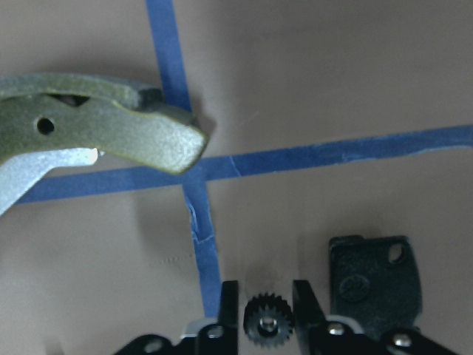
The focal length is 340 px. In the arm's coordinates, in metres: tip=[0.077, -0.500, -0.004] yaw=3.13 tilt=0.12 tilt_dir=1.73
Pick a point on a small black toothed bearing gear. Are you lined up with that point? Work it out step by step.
Small black toothed bearing gear: at (267, 324)
Where the gripper would land: (265, 301)
Offset right in the image ≈ 0.000 m
Offset up in the image ≈ -0.003 m
Image right, in the arm's axes = (cos(yaw), sin(yaw)) = (cos(3.13), sin(3.13)) = (-1.000, 0.012)
Image up, in the arm's axes = (-sin(yaw), cos(yaw)) = (-0.012, -1.000)
Move = offset right * image right + offset up * image up = 0.000 * (-1.000, 0.012) + (-0.003) * (-0.012, -1.000) = (0.000, 0.003) m
Target = tip + move = (0.077, -0.500) + (0.000, 0.003) = (0.077, -0.497) m
Length of the move = sqrt(0.000^2 + 0.003^2) = 0.003 m
Lined up (within 0.02 m)? 0.003 < 0.02, so yes
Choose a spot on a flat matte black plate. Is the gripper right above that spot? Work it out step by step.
Flat matte black plate: at (375, 276)
Where the gripper would land: (265, 301)
Offset right in the image ≈ 0.049 m
Offset up in the image ≈ 0.016 m
Image right, in the arm's axes = (cos(yaw), sin(yaw)) = (cos(3.13), sin(3.13)) = (-1.000, 0.012)
Image up, in the arm's axes = (-sin(yaw), cos(yaw)) = (-0.012, -1.000)
Move = offset right * image right + offset up * image up = 0.049 * (-1.000, 0.012) + 0.016 * (-0.012, -1.000) = (-0.049, -0.015) m
Target = tip + move = (0.077, -0.500) + (-0.049, -0.015) = (0.028, -0.515) m
Length of the move = sqrt((-0.049)^2 + (-0.015)^2) = 0.051 m
Lined up (within 0.02 m)? 0.051 >= 0.02, so no
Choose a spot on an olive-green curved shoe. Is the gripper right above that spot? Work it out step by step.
Olive-green curved shoe: at (111, 137)
Where the gripper would land: (265, 301)
Offset right in the image ≈ -0.056 m
Offset up in the image ≈ 0.080 m
Image right, in the arm's axes = (cos(yaw), sin(yaw)) = (cos(3.13), sin(3.13)) = (-1.000, 0.012)
Image up, in the arm's axes = (-sin(yaw), cos(yaw)) = (-0.012, -1.000)
Move = offset right * image right + offset up * image up = -0.056 * (-1.000, 0.012) + 0.080 * (-0.012, -1.000) = (0.055, -0.081) m
Target = tip + move = (0.077, -0.500) + (0.055, -0.081) = (0.132, -0.581) m
Length of the move = sqrt(0.055^2 + (-0.081)^2) = 0.098 m
Lined up (within 0.02 m)? 0.098 >= 0.02, so no
